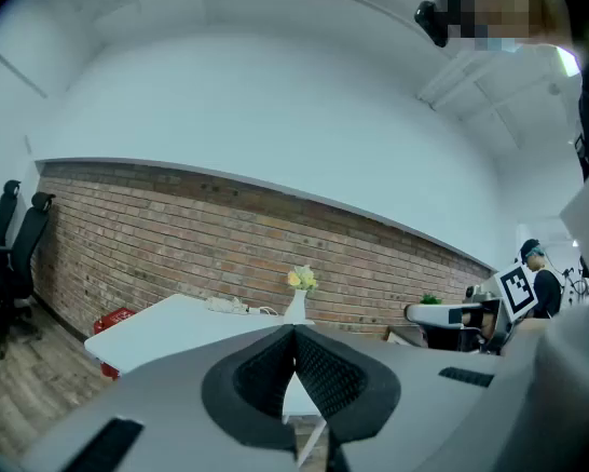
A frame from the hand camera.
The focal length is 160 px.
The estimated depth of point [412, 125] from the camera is 96.7 centimeters.
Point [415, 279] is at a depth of 104.4 centimeters.
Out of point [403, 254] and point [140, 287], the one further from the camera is point [403, 254].
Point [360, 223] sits 98.3 centimeters from the camera.
